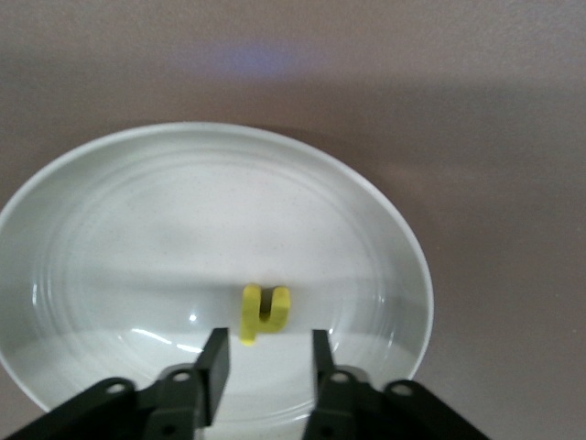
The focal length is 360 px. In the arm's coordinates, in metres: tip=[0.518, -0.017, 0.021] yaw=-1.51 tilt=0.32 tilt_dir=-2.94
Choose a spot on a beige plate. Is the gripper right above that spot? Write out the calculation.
Beige plate: pixel (402, 238)
Spot straight below the gripper: (271, 333)
Error right in the image ≈ 0.056 m
Error up in the image ≈ 0.055 m
Image right, in the arm's axes = (cos(yaw), sin(yaw)) = (cos(-1.51), sin(-1.51)) = (0.061, -0.998)
Image up, in the arm's axes = (-sin(yaw), cos(yaw)) = (0.998, 0.061)
Move = error right × image right + error up × image up = 0.056 × (0.061, -0.998) + 0.055 × (0.998, 0.061) = (0.058, -0.053) m
Goal = tip + move = (0.518, -0.017) + (0.058, -0.053) = (0.576, -0.070) m
Distance to move = √(0.058² + (-0.053)²) = 0.079 m
Lined up (within 0.02 m)? 0.079 ≥ 0.02, so no
